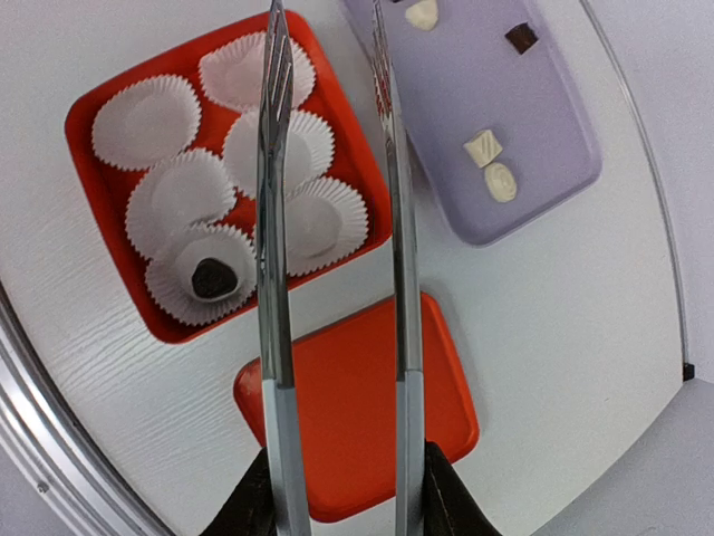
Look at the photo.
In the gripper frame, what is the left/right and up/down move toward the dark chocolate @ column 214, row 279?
Move 3.8 inches to the left and 1.6 inches down.

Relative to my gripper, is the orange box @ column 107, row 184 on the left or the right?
Left for the orange box @ column 107, row 184.

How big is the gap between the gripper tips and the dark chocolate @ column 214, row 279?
8.2 inches from the fingertips.

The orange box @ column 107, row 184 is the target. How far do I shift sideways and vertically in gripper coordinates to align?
The sideways and vertical offset from the gripper's axis to the orange box @ column 107, row 184 is 7.2 inches to the left and 1.3 inches up.

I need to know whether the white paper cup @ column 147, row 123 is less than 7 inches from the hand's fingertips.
no

